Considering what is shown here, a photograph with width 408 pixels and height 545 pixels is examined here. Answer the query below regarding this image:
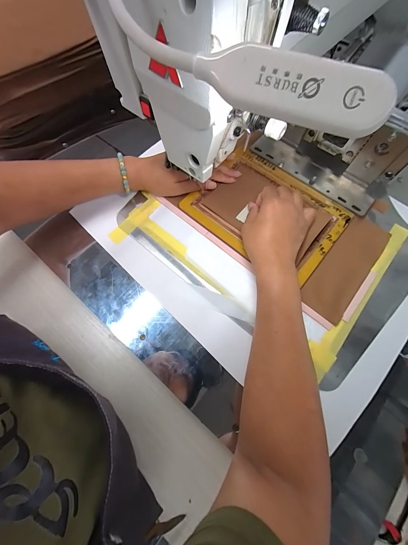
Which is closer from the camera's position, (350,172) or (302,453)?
(302,453)

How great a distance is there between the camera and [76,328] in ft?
1.037

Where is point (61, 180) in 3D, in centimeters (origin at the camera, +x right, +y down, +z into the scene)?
(-19.8, -12.7, 30.5)

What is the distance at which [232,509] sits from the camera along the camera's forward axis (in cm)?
17.4

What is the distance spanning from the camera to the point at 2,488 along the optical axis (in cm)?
14.7

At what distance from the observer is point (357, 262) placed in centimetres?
33.1

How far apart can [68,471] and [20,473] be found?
31 millimetres

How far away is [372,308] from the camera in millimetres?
310

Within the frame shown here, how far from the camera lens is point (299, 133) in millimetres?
368

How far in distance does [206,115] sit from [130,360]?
30.0cm

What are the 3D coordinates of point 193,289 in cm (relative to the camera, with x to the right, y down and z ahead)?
(-1.5, 2.5, 32.2)

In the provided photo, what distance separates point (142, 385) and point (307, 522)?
207 mm

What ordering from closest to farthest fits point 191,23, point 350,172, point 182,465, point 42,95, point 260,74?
1. point 260,74
2. point 191,23
3. point 182,465
4. point 350,172
5. point 42,95

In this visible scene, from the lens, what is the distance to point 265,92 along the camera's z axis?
121mm

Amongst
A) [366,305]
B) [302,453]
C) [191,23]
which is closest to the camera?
[191,23]

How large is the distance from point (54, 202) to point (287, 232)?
1.062 ft

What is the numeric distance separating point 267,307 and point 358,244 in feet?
0.660

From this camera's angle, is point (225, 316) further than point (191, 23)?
Yes

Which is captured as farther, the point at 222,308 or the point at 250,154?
the point at 250,154

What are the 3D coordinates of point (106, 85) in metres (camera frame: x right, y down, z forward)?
(-0.208, -0.399, 0.471)

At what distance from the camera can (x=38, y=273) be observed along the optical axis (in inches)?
13.35

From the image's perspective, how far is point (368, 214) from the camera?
36.1 cm

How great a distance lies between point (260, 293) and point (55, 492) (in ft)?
0.797
